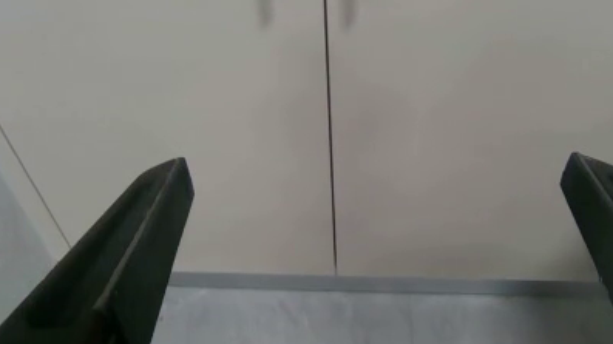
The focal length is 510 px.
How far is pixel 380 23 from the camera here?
49.1 centimetres

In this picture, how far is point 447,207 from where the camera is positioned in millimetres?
646

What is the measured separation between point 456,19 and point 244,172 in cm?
30.8

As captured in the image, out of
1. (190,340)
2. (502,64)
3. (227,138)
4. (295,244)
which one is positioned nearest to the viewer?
(502,64)

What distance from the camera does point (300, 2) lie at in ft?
1.594

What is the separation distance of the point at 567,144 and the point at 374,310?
1.386ft

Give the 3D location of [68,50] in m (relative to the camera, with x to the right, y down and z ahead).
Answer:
(-0.249, -0.128, 0.548)

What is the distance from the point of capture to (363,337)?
2.614 feet

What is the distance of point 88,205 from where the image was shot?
0.704m

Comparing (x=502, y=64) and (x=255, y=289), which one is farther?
(x=255, y=289)

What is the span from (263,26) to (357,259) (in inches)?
14.72

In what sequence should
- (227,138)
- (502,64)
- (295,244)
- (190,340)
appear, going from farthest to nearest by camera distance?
(190,340)
(295,244)
(227,138)
(502,64)

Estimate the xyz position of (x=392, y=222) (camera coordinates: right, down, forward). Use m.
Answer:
(0.117, 0.069, 0.675)

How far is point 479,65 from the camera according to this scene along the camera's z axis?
0.511 meters

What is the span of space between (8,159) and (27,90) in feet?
0.409

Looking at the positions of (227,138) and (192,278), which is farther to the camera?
(192,278)

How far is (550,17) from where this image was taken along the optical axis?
1.543 ft

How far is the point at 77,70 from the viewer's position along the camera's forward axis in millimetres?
562

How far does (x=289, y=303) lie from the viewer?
2.802ft

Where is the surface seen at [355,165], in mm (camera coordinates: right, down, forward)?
(60, -8, 614)

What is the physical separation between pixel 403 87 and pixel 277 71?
13.6 centimetres

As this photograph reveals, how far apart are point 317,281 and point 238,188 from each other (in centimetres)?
27.8
